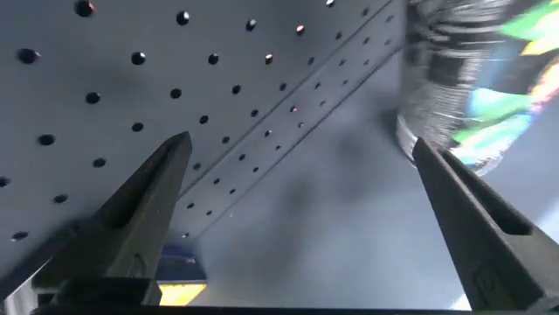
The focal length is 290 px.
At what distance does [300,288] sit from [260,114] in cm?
12.0

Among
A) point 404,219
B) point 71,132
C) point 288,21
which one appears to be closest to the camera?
point 71,132

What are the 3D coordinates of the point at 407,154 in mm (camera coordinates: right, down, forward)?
(92, -4, 208)

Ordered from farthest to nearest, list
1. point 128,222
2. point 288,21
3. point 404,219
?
point 404,219 > point 288,21 > point 128,222

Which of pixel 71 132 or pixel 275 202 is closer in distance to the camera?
pixel 71 132

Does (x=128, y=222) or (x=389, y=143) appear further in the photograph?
(x=389, y=143)

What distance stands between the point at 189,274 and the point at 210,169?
7.8cm

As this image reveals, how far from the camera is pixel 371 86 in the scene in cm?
24.0

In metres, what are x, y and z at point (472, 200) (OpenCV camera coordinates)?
(0.057, 0.012, 0.085)

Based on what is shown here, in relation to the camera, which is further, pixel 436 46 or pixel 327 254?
pixel 327 254

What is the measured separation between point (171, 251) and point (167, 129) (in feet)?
0.341

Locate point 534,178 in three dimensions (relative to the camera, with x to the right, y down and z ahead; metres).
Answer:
(0.163, 0.012, 0.182)

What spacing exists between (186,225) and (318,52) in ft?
0.503

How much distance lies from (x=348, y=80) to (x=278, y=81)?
2.97 inches

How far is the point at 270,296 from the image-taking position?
199mm

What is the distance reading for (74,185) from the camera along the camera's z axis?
0.446 feet

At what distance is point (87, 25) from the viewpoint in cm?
10.0

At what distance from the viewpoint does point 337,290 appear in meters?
0.188

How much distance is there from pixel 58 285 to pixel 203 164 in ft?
0.408

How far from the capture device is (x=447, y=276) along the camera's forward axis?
17.4 centimetres

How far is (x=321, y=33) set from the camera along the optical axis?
17.4 centimetres

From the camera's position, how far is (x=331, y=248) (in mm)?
200

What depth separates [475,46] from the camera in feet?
0.372
